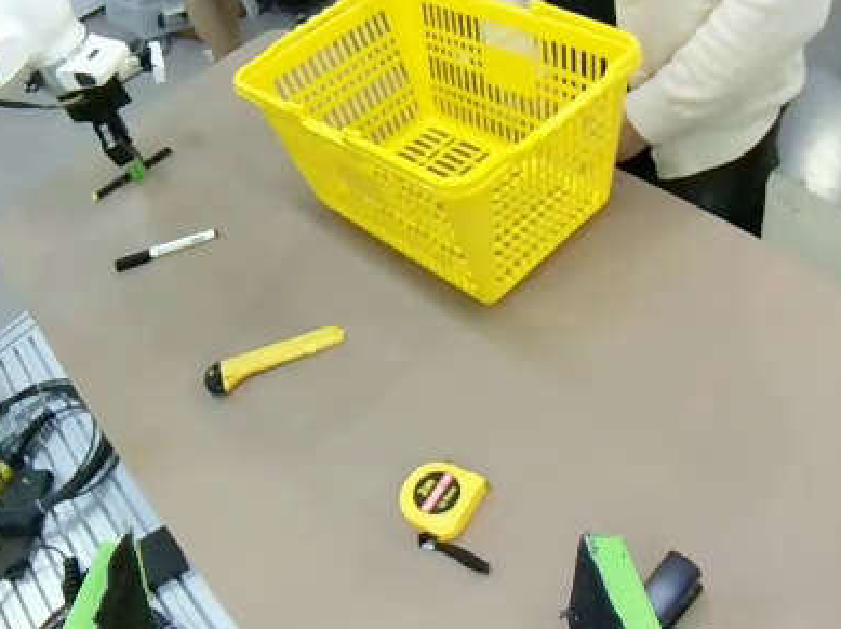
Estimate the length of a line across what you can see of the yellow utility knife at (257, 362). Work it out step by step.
Physical span ≈ 14.1 cm
Edges: (206, 385), (336, 327)
Span in pixels = sqrt((336 - 206)^2 + (385 - 327)^2) = 142 px
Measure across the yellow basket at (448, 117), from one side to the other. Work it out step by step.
Physical span ≈ 27.4 cm
Edges: (366, 227), (504, 5)
Span in pixels = sqrt((504 - 366)^2 + (227 - 5)^2) = 261 px
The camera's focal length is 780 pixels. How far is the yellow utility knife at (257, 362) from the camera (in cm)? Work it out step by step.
Distance = focal length * physical span / span in pixels = 780 * 14.1 / 142 = 77.5 cm
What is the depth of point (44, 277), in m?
0.98
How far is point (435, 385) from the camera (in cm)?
70.1
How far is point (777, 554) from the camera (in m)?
0.51
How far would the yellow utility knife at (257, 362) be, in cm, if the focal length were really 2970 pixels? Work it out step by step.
Distance = focal length * physical span / span in pixels = 2970 * 14.1 / 142 = 294.9 cm
